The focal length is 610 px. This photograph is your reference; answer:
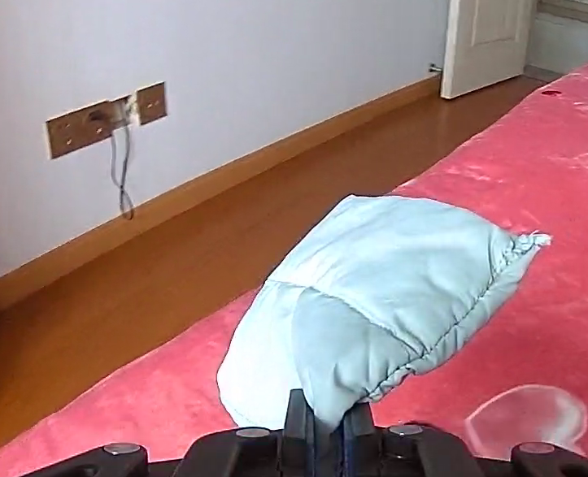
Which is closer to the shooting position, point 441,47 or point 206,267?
point 206,267

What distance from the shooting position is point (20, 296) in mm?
1399

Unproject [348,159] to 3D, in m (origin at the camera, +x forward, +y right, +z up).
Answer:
(1.987, 0.178, 0.261)

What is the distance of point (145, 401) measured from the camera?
1.283 ft

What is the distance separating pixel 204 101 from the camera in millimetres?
1652

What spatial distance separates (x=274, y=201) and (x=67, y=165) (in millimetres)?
629

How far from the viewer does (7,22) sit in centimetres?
114.0

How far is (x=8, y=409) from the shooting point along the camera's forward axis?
3.593 ft

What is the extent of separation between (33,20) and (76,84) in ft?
0.65

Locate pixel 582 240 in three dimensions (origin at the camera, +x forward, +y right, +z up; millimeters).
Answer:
(569, 294, 0)

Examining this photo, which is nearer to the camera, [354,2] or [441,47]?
[354,2]

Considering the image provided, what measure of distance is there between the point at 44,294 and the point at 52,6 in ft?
2.26

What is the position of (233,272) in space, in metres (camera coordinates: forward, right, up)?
(1.487, -0.150, -0.083)

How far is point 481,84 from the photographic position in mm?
2611

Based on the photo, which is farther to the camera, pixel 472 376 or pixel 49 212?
pixel 49 212

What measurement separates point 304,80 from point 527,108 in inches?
44.06

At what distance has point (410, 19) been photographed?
7.103 feet

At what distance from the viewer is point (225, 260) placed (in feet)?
5.03

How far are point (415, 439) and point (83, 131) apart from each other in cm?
144.4

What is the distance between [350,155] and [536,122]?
119.8 centimetres

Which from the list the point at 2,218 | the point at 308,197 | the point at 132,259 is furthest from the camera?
the point at 308,197

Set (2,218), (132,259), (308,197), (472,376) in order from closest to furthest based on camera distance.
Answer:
1. (472,376)
2. (2,218)
3. (132,259)
4. (308,197)

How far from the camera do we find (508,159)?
719 millimetres
